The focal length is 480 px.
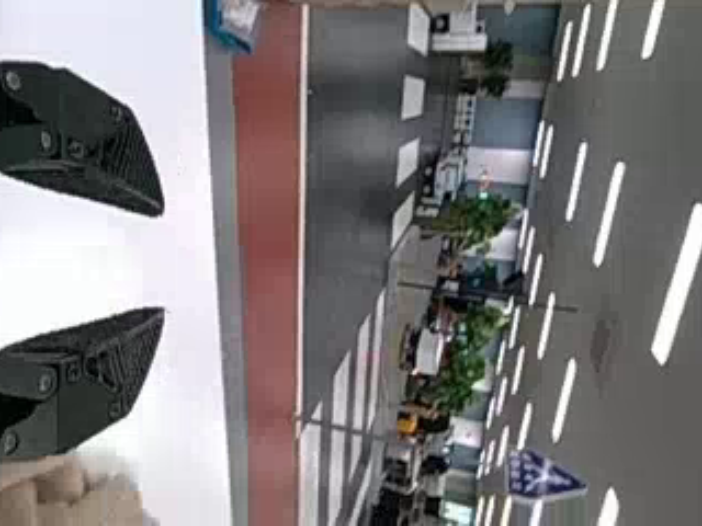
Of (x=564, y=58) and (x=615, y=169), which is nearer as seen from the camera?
(x=615, y=169)

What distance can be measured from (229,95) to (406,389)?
932.8cm

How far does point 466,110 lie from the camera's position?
14119 mm

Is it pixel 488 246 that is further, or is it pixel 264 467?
pixel 488 246

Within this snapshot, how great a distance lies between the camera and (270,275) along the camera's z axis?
9.595 feet

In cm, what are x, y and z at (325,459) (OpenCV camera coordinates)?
(-25.8, 196.5, 474.1)

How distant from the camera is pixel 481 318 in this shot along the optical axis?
13.73 meters

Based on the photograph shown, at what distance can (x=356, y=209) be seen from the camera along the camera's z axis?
4759 mm

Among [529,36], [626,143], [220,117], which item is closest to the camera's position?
[220,117]

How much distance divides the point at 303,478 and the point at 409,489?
15.508 ft

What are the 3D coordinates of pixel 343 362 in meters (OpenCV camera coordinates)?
(-0.088, 1.048, 5.000)

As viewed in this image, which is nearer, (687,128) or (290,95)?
(290,95)

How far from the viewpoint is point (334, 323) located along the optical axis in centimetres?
451.9

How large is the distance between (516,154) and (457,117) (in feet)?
7.20

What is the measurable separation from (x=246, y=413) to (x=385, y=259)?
13.228ft

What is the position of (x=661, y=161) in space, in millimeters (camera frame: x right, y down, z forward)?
(2892, -954, 4549)

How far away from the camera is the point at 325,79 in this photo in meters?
3.40

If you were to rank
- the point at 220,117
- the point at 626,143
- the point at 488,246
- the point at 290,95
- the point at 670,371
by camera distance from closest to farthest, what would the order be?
the point at 220,117
the point at 290,95
the point at 670,371
the point at 626,143
the point at 488,246

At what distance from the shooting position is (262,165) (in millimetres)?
2588

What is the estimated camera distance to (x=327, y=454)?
15.707 feet

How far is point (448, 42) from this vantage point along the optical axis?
8.34 metres

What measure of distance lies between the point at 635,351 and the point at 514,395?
7105 millimetres

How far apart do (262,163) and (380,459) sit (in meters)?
6.80
